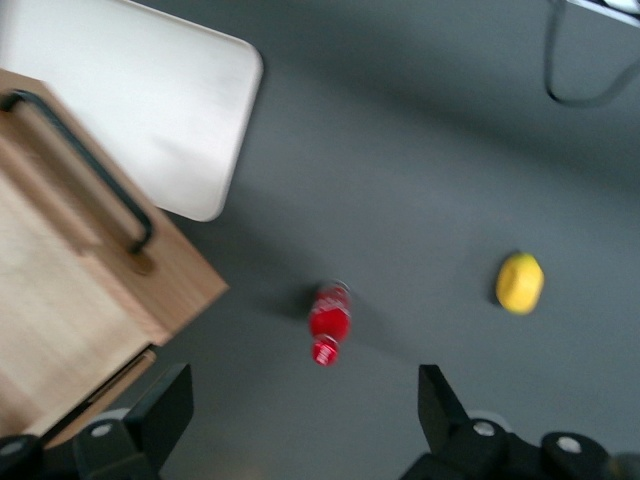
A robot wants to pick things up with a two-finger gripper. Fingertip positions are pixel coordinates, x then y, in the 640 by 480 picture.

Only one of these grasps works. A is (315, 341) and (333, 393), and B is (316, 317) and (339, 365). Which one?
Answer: B

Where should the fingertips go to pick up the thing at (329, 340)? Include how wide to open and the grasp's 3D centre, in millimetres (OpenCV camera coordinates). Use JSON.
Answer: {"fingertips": [[306, 334], [346, 340]], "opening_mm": 48, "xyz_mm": [2, 115, 456]}

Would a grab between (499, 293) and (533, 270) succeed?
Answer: No

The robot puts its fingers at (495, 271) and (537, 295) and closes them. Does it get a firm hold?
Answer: Yes

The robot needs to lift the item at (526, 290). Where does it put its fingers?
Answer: [[489, 280], [544, 283]]

